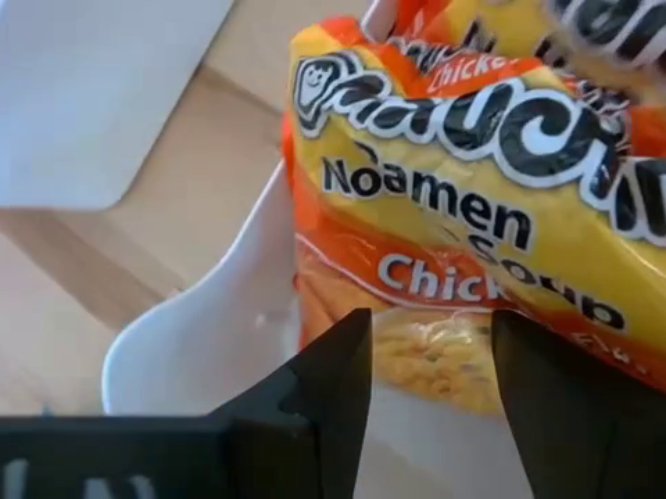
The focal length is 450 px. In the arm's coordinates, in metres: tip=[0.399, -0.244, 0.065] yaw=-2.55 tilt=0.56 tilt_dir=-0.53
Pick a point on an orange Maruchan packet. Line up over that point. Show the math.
Orange Maruchan packet: at (500, 264)
Spot straight below the gripper: (434, 328)
Error right in the image: about 0.017 m
Error up in the image: about 0.013 m
Image right, in the arm's axes = (cos(yaw), sin(yaw)) = (cos(-2.55), sin(-2.55)) = (-0.830, -0.558)
Image up, in the arm's axes = (-sin(yaw), cos(yaw)) = (0.558, -0.830)
Move = error right * image right + error up * image up = 0.017 * (-0.830, -0.558) + 0.013 * (0.558, -0.830) = (-0.007, -0.020) m
Target = tip + move = (0.399, -0.244) + (-0.007, -0.020) = (0.392, -0.264) m
Length of the move = sqrt((-0.007)^2 + (-0.020)^2) = 0.021 m
Lined up to begin with (within 0.02 m)? 0.021 >= 0.02, so no
